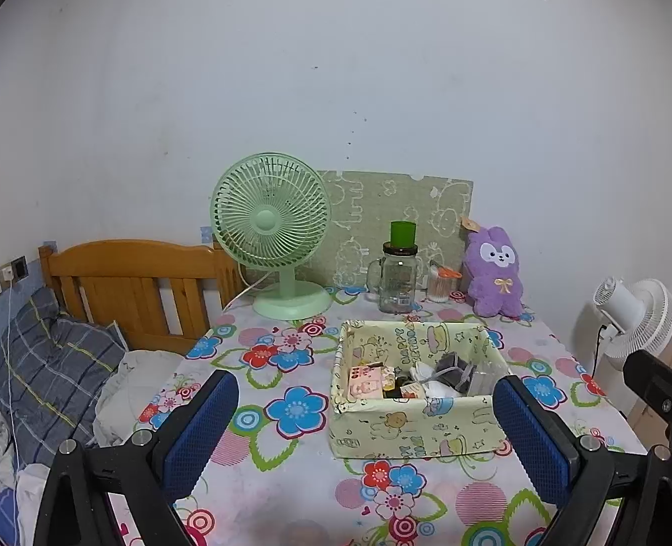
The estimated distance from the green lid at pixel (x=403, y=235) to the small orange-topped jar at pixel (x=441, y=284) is 0.164 meters.
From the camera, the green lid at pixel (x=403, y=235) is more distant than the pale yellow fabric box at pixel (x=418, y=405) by 0.340 meters.
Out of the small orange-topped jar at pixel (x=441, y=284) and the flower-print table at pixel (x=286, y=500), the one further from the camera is the small orange-topped jar.
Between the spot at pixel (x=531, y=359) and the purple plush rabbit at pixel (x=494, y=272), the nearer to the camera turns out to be the spot at pixel (x=531, y=359).
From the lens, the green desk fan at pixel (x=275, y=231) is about 0.509 meters away.
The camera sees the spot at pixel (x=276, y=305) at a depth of 0.629 meters.
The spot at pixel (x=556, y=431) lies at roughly 0.061 meters from the camera.
